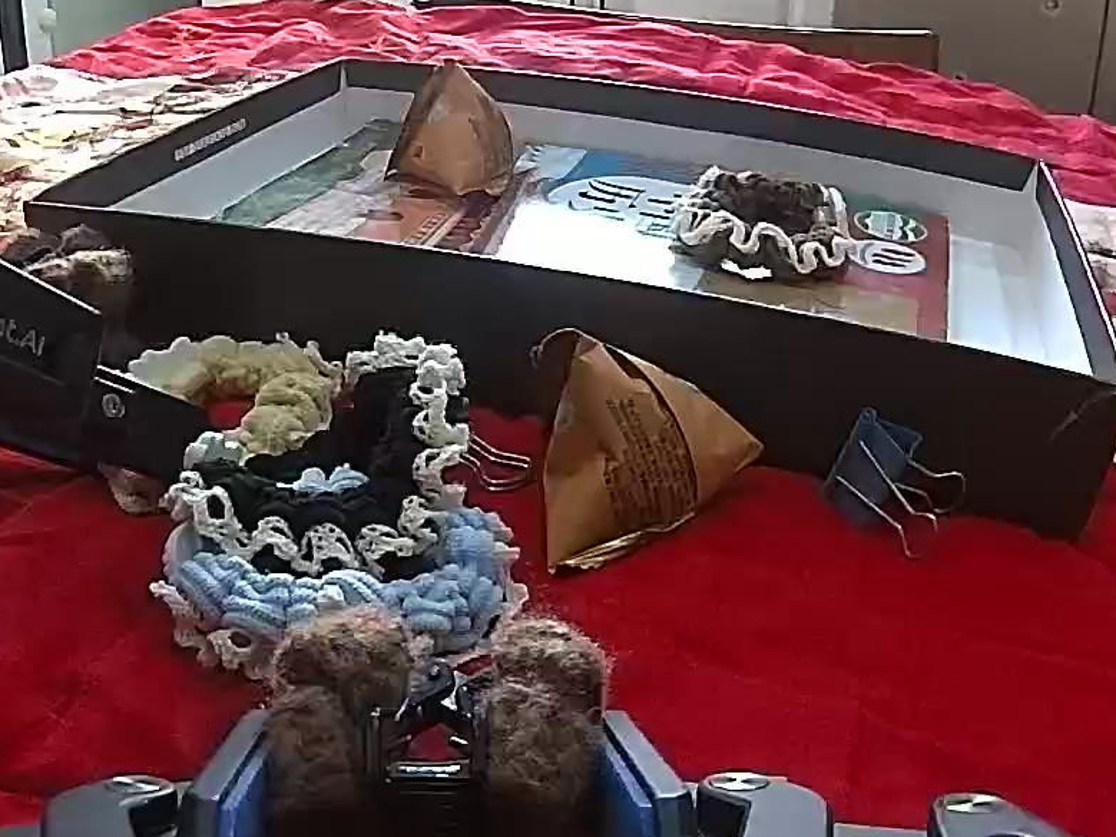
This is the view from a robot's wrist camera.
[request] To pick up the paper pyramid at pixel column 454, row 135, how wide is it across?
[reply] 4.5 centimetres
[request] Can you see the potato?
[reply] no
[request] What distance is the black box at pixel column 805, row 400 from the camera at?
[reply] 24.0 centimetres
